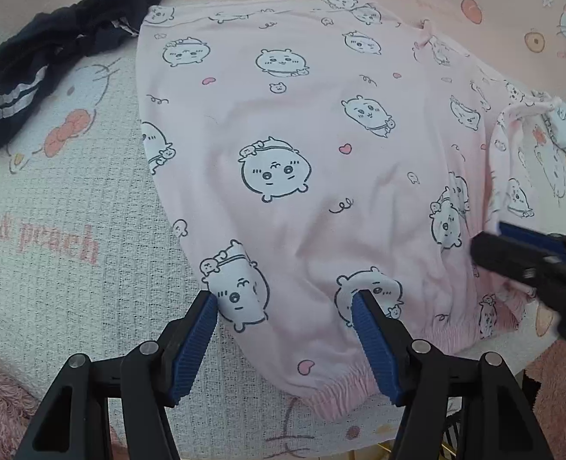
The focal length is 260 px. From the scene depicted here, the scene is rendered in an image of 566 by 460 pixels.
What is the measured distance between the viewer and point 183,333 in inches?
3.27

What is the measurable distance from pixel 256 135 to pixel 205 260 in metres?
0.082

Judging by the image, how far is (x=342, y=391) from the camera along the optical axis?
0.126 metres

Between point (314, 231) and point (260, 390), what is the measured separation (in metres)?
0.094

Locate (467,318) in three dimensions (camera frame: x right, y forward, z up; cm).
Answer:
(13.0, 14.7, -6.4)

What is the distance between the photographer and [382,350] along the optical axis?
3.09 inches

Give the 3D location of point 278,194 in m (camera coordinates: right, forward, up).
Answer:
(-0.003, 0.147, 0.020)

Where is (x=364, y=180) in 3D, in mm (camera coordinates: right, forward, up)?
(51, 157, 31)

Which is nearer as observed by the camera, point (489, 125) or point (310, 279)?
point (310, 279)

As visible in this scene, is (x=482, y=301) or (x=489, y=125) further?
(x=489, y=125)

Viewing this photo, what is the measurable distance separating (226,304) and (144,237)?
0.221 ft

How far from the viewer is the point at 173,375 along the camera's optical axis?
66 mm

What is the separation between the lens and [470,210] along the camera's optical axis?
6.64 inches

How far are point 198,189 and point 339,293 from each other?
0.094 meters

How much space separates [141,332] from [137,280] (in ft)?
0.100

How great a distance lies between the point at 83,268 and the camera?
0.431 ft

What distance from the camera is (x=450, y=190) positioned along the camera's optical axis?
0.168 metres

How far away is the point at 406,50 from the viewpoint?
226 mm

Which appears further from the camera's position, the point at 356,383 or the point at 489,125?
the point at 489,125

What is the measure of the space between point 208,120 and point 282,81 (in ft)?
0.222

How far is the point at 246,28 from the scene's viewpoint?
0.638ft
